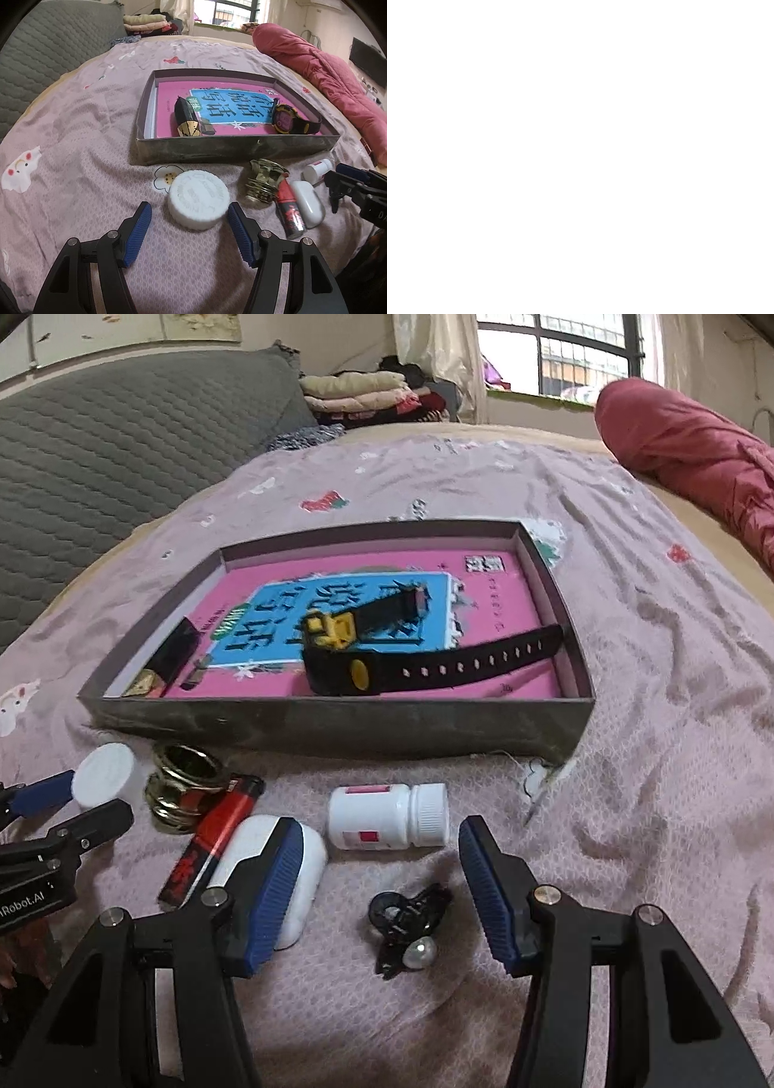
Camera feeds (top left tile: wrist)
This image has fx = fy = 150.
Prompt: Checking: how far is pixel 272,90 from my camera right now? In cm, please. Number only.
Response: 29.7

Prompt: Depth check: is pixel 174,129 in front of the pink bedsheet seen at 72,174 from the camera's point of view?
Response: No.

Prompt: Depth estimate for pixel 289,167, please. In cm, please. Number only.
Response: 16.0

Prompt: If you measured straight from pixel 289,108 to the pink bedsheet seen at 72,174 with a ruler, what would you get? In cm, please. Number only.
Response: 26.3

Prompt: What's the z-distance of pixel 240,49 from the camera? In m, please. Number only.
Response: 0.722

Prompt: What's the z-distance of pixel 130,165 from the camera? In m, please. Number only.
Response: 0.132

